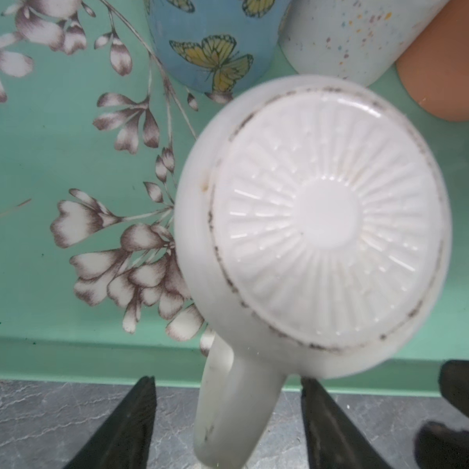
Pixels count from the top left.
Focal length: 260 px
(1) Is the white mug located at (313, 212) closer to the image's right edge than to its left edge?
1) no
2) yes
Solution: 2)
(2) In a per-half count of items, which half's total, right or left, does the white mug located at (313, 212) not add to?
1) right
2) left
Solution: 2)
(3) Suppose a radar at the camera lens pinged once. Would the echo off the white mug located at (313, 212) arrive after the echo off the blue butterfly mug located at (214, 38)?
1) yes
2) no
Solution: 2)
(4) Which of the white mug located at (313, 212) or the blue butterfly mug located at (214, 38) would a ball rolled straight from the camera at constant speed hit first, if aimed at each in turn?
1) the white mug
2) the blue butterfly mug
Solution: 1)
